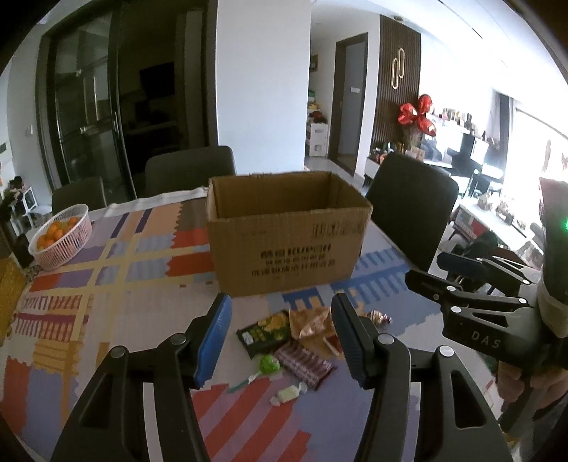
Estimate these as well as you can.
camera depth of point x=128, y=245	45 cm.
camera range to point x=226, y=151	78 cm.
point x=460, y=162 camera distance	252 cm.
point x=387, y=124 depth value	217 cm.
